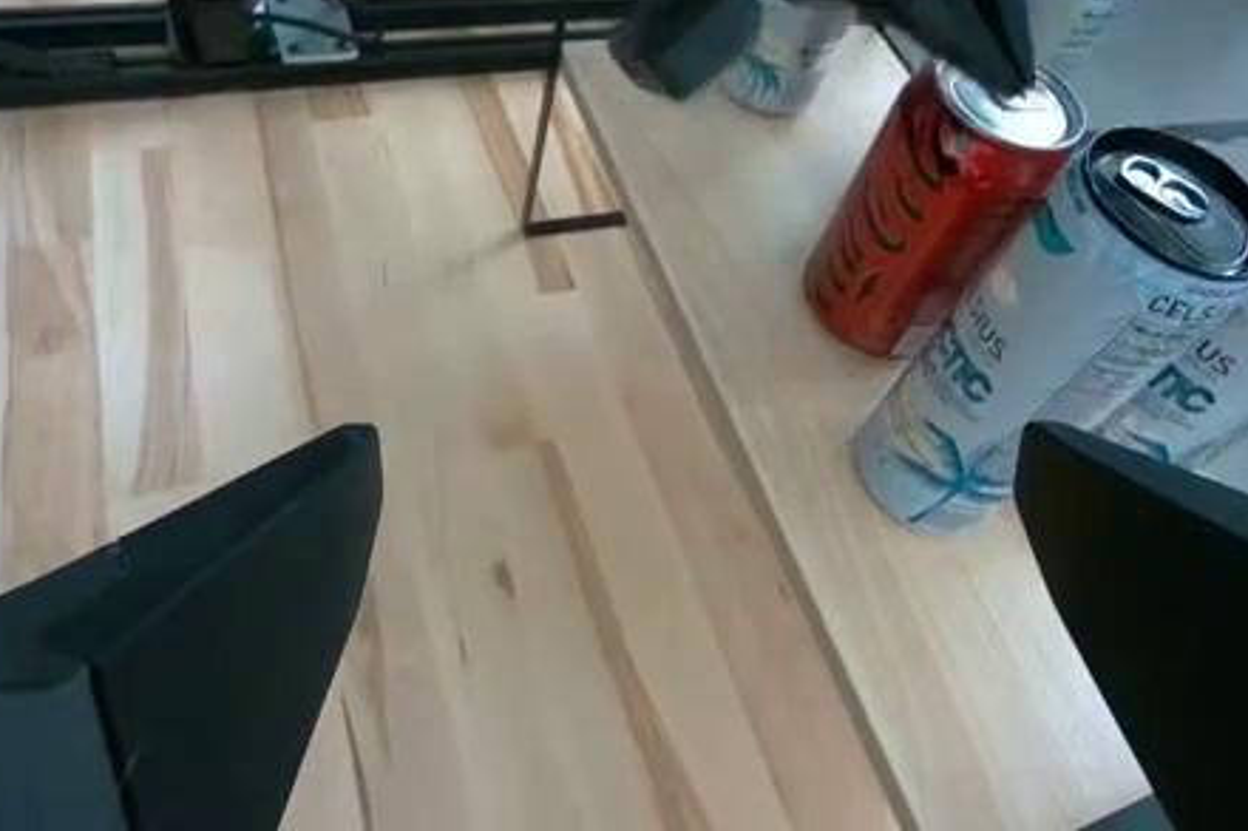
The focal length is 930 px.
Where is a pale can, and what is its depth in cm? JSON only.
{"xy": [1138, 253], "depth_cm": 22.7}
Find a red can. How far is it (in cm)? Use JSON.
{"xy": [968, 151], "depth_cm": 30.3}
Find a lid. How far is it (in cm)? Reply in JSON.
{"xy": [1031, 120], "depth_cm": 30.5}
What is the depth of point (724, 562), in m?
0.481
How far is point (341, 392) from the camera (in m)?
0.495
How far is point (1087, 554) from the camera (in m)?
0.094
